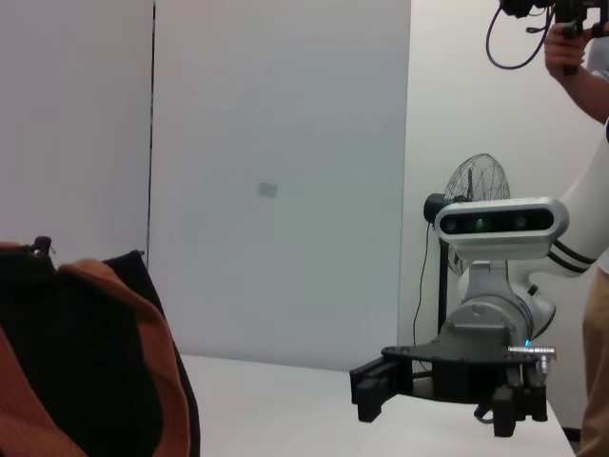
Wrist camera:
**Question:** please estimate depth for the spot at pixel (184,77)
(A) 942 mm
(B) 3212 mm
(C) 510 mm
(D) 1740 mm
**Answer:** A

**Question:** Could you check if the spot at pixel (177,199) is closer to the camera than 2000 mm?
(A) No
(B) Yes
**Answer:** B

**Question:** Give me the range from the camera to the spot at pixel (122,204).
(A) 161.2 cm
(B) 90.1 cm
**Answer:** B

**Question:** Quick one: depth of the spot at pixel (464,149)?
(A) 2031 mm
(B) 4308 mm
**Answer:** A

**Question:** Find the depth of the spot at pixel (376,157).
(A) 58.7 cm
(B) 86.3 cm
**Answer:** B

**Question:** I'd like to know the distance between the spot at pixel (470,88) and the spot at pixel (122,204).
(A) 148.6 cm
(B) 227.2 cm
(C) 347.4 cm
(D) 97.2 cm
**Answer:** A

